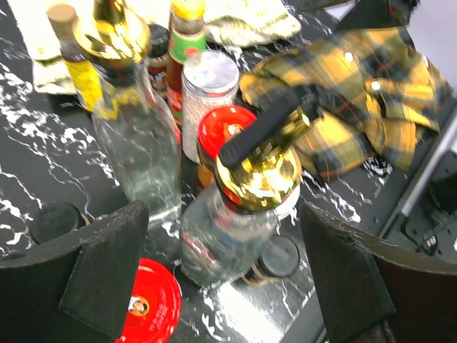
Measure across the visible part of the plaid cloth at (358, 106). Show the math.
Physical size ~ 26.1 cm
Endpoints: (309, 45), (406, 167)
Size in the image = sqrt((406 - 309)**2 + (167 - 45)**2) = 156 px
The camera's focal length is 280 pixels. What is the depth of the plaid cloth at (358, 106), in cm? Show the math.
Distance from the camera = focal length * physical size / size in the image = 280 * 26.1 / 156 = 46.8 cm
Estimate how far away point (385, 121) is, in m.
0.442
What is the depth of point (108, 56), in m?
0.132
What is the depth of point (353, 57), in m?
0.469
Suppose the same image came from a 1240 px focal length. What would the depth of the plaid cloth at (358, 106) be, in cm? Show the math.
Distance from the camera = focal length * physical size / size in the image = 1240 * 26.1 / 156 = 207.5 cm
